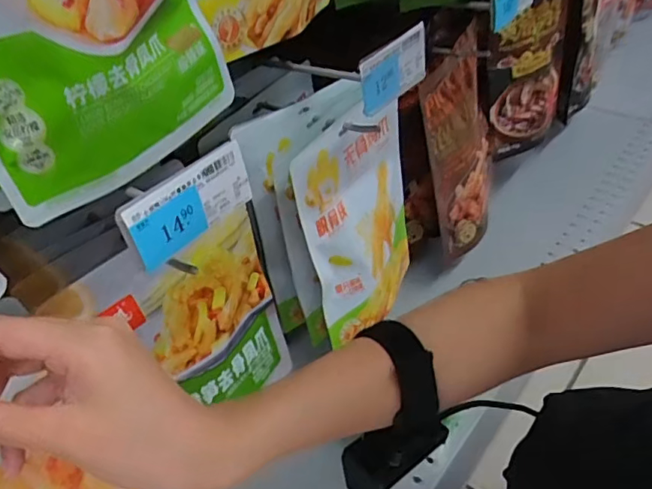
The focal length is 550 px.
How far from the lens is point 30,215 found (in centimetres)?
30.6

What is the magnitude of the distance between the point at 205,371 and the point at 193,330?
44 millimetres

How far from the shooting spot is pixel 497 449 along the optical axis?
65.2cm

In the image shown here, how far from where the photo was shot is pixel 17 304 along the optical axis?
345mm

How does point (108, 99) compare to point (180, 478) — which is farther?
point (108, 99)

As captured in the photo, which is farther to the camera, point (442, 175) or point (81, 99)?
point (442, 175)

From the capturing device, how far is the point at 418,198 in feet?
2.179

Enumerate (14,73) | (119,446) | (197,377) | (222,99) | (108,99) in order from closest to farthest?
1. (119,446)
2. (14,73)
3. (108,99)
4. (222,99)
5. (197,377)

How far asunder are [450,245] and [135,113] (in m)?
0.465

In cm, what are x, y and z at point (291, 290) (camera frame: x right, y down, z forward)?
(-3.6, 4.8, 56.7)

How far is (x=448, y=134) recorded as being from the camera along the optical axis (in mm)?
580

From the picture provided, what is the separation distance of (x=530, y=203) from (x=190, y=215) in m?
0.688

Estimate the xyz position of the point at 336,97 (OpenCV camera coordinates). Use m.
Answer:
(0.010, -0.137, 0.508)

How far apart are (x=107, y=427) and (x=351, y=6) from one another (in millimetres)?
433

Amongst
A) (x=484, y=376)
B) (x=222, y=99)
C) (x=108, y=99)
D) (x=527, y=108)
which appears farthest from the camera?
(x=527, y=108)

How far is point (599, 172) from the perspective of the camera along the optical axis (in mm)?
907

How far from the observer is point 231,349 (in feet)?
1.563

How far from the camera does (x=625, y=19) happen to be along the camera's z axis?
1171 mm

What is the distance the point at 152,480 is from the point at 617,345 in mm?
261

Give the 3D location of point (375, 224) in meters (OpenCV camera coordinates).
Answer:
(0.049, -0.020, 0.548)

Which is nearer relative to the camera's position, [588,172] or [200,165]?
[200,165]

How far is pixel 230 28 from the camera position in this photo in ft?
1.282

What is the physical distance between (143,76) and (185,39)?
0.148 feet
